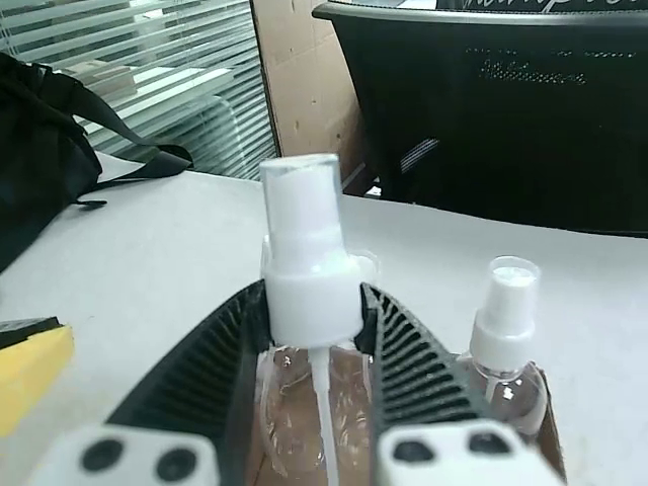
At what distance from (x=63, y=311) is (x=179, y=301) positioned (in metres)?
0.118

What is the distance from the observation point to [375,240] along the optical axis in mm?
522

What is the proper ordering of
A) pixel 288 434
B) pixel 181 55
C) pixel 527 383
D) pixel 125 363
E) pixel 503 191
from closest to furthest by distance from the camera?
pixel 527 383
pixel 288 434
pixel 125 363
pixel 503 191
pixel 181 55

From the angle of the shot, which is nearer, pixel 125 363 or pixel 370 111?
pixel 125 363

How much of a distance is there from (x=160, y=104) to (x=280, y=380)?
92.4 centimetres

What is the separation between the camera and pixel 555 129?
45.8 centimetres

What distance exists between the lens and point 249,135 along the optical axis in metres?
1.240

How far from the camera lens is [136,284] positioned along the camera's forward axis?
49.2cm

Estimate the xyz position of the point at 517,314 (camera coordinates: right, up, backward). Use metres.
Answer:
(0.068, -0.026, -0.167)

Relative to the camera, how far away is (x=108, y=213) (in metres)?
0.649

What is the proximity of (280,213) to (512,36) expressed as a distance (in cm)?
37.5

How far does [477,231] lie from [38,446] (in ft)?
1.478

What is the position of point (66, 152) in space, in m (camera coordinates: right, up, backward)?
(-0.362, 0.125, -0.630)

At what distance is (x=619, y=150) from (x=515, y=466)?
46.4cm

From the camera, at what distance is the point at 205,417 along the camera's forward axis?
3.38 inches

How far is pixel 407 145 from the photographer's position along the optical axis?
23.11 inches

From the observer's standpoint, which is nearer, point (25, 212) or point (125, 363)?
point (125, 363)

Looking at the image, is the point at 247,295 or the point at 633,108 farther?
the point at 633,108

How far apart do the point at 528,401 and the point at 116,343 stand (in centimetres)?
35.4

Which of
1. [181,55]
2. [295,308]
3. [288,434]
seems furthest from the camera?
[181,55]

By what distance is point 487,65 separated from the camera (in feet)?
1.432

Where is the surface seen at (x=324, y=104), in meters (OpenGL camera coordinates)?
(-0.016, 0.397, -1.311)

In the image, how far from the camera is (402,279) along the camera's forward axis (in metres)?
0.455
